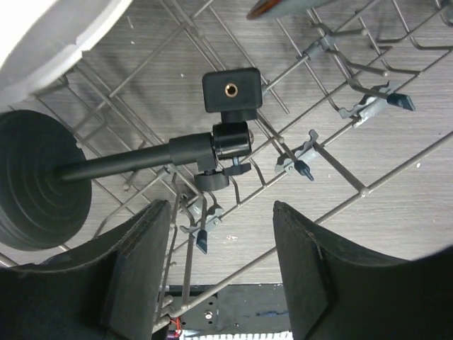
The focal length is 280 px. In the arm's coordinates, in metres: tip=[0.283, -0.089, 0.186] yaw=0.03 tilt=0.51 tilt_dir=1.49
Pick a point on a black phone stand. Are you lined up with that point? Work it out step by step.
Black phone stand: pixel (142, 158)
Going straight down, the gripper lands at: (216, 164)
Gap right in the picture ≈ -0.056 m
Gap up in the picture ≈ 0.005 m
Picture right, in the arm's axes = (cos(yaw), sin(yaw)) = (cos(0.03), sin(0.03)) = (1.000, 0.030)
Picture up, in the arm's axes = (-sin(yaw), cos(yaw)) = (-0.030, 1.000)
Move = gap right × picture right + gap up × picture up = -0.056 × (1.000, 0.030) + 0.005 × (-0.030, 1.000) = (-0.056, 0.003) m
New position = tip + move = (0.283, -0.089) + (-0.056, 0.003) = (0.227, -0.086) m
Distance to move = √((-0.056)² + 0.003²) = 0.056 m
Lined up (within 0.02 m)? 0.056 ≥ 0.02, so no
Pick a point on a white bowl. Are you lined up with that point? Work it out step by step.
White bowl: pixel (49, 29)
Going straight down, the gripper lands at: (216, 164)
Gap right in the picture ≈ -0.079 m
Gap up in the picture ≈ 0.086 m
Picture right, in the arm's axes = (cos(yaw), sin(yaw)) = (cos(0.03), sin(0.03)) = (1.000, 0.030)
Picture up, in the arm's axes = (-sin(yaw), cos(yaw)) = (-0.030, 1.000)
Move = gap right × picture right + gap up × picture up = -0.079 × (1.000, 0.030) + 0.086 × (-0.030, 1.000) = (-0.082, 0.084) m
New position = tip + move = (0.283, -0.089) + (-0.082, 0.084) = (0.201, -0.005) m
Distance to move = √((-0.082)² + 0.084²) = 0.117 m
Lined up (within 0.02 m)? 0.117 ≥ 0.02, so no
